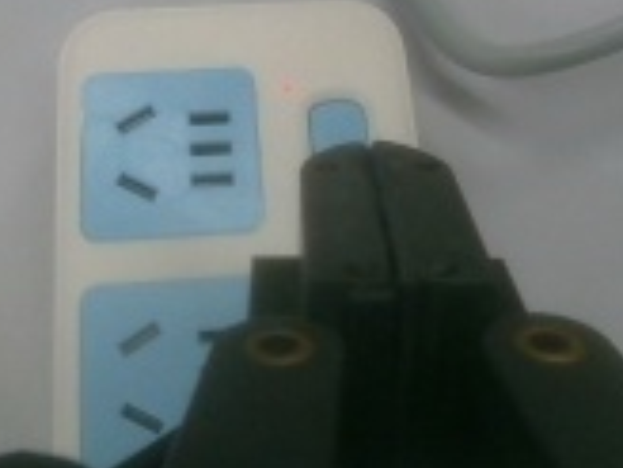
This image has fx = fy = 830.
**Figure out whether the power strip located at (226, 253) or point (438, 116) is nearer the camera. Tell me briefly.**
The closer one is the power strip located at (226, 253).

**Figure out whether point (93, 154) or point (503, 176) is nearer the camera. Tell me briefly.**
The closer one is point (93, 154).

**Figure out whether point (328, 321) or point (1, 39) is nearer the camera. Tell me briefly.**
The closer one is point (328, 321).

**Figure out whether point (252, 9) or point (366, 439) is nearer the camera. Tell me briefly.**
The closer one is point (366, 439).

